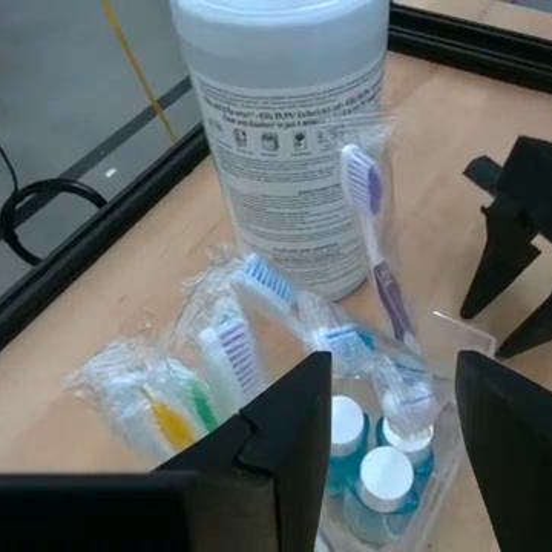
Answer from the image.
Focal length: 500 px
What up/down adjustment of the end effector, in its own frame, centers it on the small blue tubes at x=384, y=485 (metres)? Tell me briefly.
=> Go 0.09 metres down.
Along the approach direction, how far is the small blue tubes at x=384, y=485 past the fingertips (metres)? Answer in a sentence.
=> To be level with the small blue tubes at x=384, y=485, the gripper must still advance 0.06 metres.
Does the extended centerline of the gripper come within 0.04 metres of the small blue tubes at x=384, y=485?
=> No
